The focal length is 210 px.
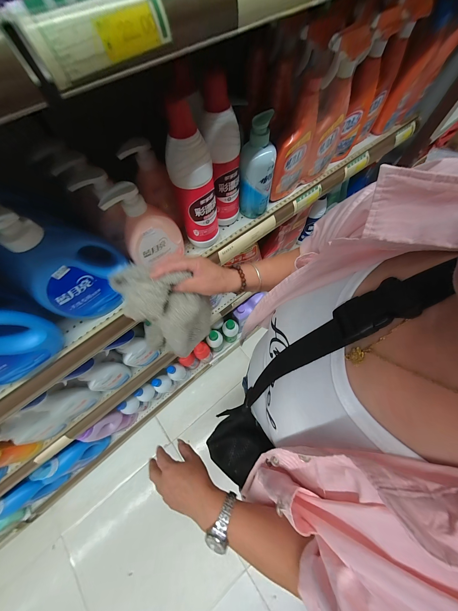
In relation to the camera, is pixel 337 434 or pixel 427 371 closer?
pixel 427 371

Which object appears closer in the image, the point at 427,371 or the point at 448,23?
the point at 427,371

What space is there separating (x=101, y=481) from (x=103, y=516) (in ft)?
0.468

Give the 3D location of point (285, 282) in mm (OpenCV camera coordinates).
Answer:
(81, -32, 300)

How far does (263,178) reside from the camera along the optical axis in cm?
43.1

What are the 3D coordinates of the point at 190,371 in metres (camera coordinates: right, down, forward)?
(-0.191, 0.330, 1.042)

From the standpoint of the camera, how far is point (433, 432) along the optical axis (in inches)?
4.92

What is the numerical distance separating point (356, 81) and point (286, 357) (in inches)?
24.27

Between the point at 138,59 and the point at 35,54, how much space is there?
0.072 m

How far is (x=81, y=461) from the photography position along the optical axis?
0.845 metres

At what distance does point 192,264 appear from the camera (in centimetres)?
33.3

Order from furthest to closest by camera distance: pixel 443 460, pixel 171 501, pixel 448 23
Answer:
pixel 448 23, pixel 171 501, pixel 443 460

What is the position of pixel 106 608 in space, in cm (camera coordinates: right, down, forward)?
(-51.0, 125.9, 87.0)

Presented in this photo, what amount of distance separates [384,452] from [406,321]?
0.308 feet

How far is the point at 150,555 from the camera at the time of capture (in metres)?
0.979

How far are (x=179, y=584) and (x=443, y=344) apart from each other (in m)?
1.506

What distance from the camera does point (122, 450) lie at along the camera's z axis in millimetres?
1067

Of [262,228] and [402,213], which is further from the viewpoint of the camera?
[262,228]

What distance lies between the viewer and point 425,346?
0.473 ft

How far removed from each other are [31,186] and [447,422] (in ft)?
1.903

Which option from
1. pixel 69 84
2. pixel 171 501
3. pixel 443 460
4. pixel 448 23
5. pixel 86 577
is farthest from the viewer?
pixel 86 577

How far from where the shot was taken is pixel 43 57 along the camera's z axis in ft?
0.480

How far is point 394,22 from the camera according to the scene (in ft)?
1.329
